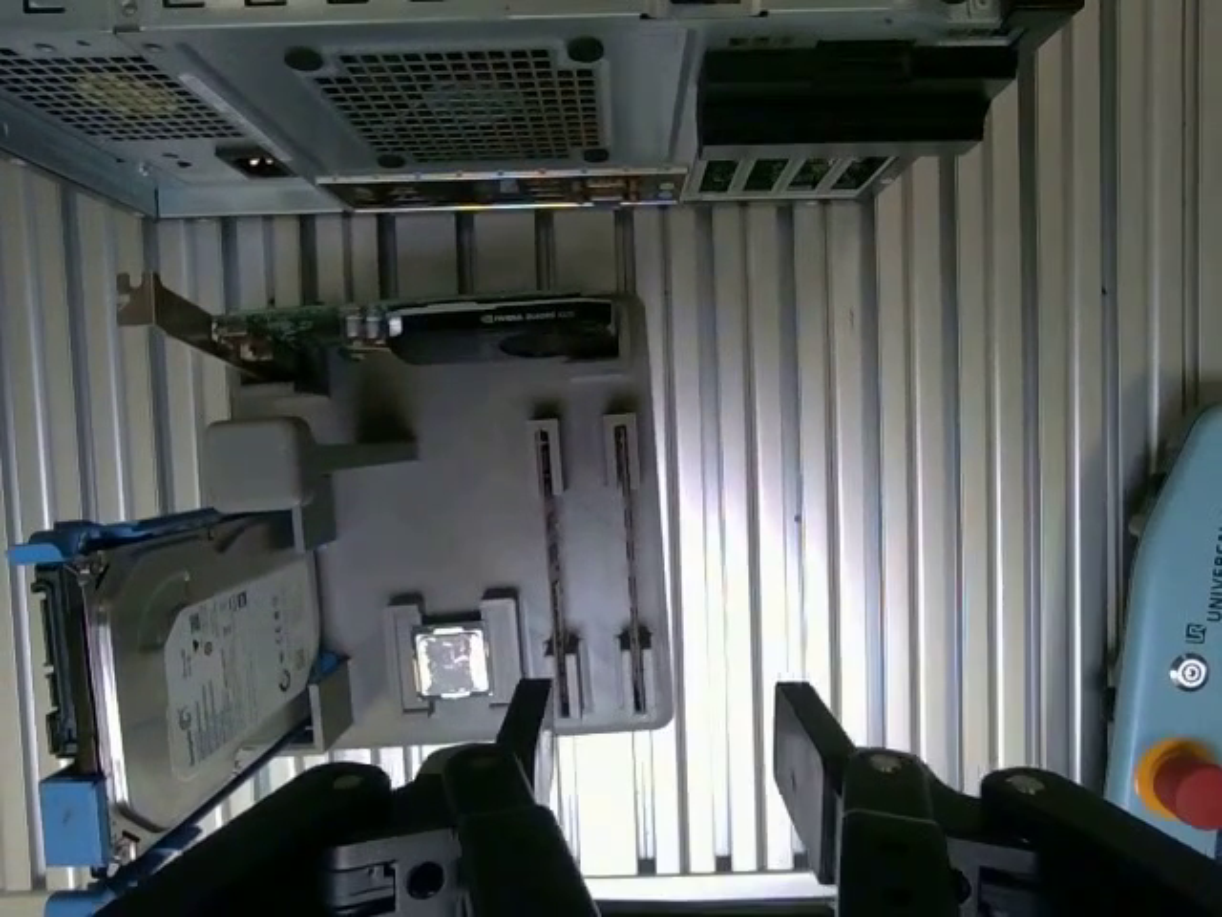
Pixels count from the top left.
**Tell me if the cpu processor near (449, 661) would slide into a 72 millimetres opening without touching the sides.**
yes

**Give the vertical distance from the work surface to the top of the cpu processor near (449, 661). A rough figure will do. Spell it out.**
nineteen millimetres

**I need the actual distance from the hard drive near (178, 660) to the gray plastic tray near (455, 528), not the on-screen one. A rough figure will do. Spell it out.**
one hundred thirty-seven millimetres

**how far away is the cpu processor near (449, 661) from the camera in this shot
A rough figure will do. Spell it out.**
three hundred sixty-three millimetres

